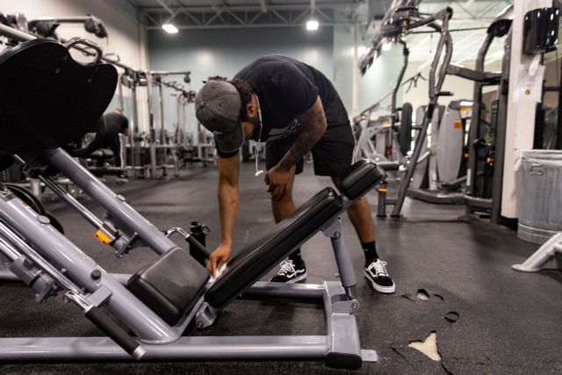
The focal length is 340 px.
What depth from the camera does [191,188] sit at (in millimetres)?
5020

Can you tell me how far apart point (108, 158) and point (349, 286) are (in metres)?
4.53

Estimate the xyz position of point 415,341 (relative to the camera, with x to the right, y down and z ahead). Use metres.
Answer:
(0.45, 0.51, 1.13)

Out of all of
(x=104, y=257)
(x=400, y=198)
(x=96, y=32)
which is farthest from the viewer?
(x=96, y=32)

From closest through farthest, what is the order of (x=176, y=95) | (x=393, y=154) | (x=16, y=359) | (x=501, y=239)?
(x=16, y=359) < (x=501, y=239) < (x=393, y=154) < (x=176, y=95)

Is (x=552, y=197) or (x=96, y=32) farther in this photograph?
(x=96, y=32)

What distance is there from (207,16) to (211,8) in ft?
1.53

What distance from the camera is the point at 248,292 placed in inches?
54.1

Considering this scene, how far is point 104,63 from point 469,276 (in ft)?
6.06

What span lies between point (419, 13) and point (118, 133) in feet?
12.9

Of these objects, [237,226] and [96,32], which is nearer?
[237,226]

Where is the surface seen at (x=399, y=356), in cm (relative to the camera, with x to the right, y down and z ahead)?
(37, 52, 104)

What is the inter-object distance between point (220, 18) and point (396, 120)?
800 centimetres

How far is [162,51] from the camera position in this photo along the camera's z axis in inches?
425

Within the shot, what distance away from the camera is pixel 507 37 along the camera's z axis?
2.64 metres

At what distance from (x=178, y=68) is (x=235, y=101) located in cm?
1084

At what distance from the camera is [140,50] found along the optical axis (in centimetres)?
1041

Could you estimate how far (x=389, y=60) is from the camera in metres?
9.68

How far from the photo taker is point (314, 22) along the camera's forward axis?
8.97 meters

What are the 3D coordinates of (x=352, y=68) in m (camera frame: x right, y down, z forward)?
(2.11, -3.52, 9.98)

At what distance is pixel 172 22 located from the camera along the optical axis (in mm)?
10297

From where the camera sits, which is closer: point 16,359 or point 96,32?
point 16,359

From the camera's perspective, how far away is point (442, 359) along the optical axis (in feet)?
3.38
